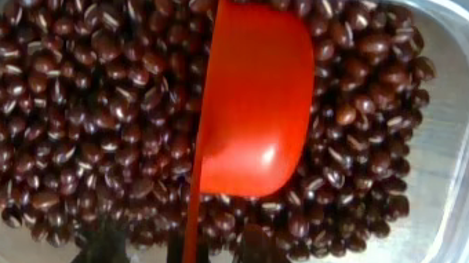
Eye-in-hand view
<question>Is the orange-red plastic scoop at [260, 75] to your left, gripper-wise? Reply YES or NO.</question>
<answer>NO</answer>
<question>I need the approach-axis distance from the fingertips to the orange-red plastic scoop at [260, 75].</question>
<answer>~1.3 inches</answer>
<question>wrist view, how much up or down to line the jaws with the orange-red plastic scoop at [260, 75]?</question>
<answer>up by 1.0 inches</answer>
